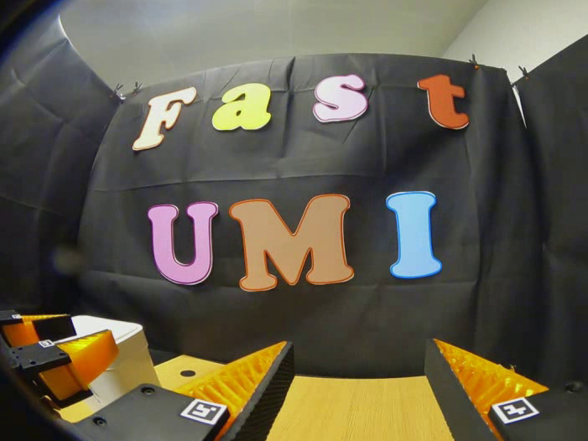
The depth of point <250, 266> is 789mm.
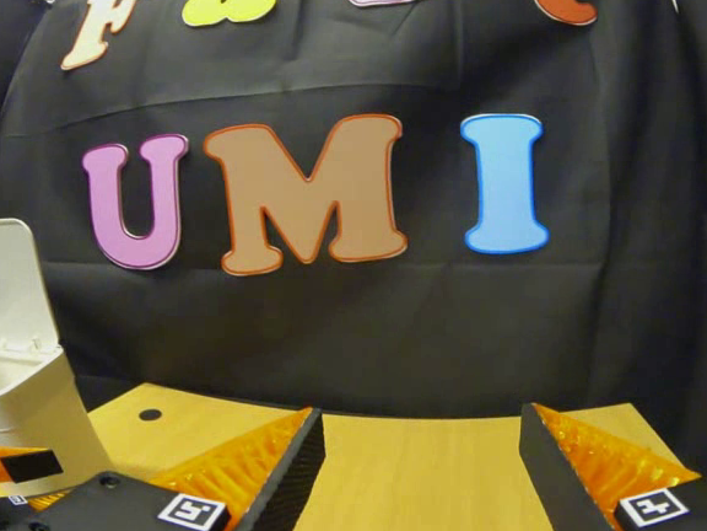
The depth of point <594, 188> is 612mm.
